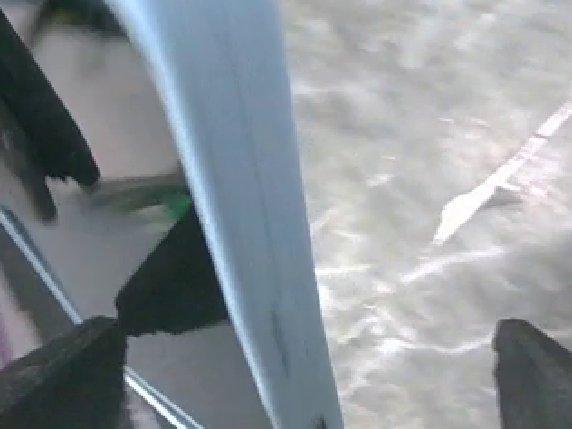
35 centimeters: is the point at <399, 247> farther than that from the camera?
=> no
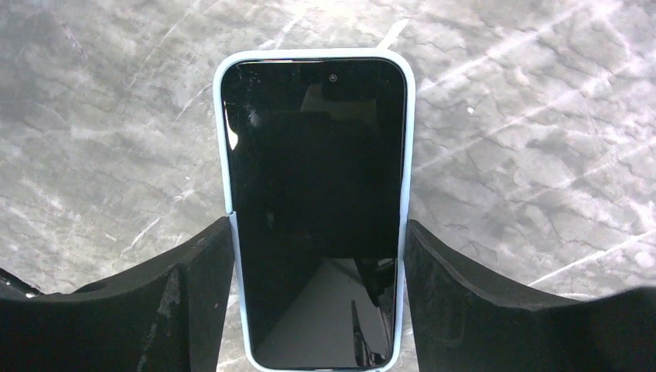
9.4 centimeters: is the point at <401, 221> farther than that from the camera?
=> yes
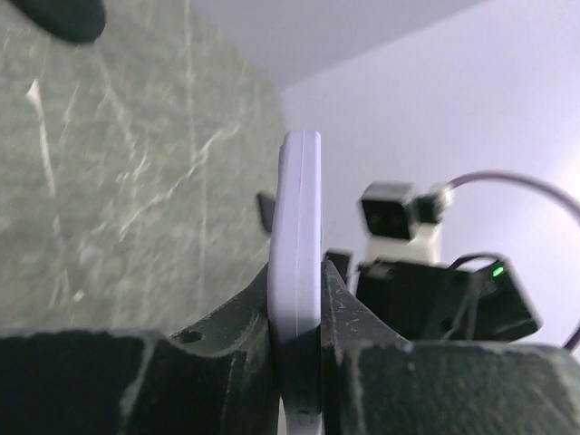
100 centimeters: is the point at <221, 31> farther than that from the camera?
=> no
